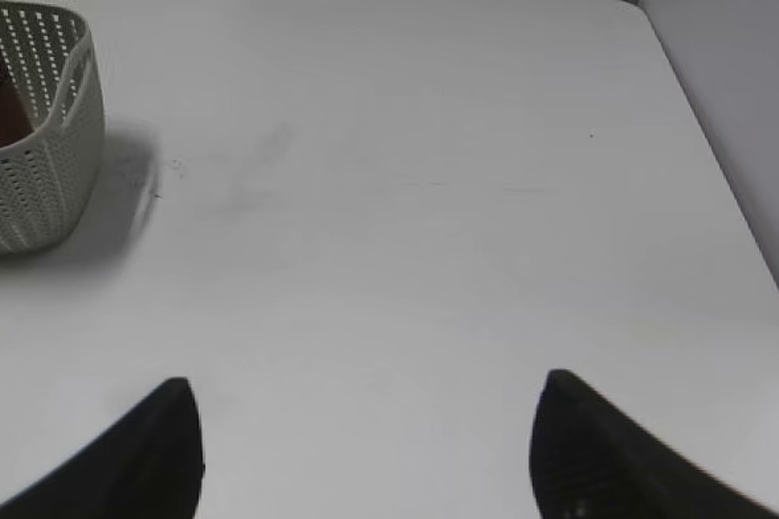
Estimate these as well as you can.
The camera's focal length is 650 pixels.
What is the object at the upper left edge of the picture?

A grey basket with holes

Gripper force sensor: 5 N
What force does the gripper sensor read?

5 N

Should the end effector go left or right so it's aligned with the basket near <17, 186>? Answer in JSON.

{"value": "left"}

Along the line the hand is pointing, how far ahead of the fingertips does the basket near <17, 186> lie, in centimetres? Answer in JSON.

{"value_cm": 24}

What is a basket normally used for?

It is used for holding, storing or carrying things.

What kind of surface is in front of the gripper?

A plain white or light grey surface

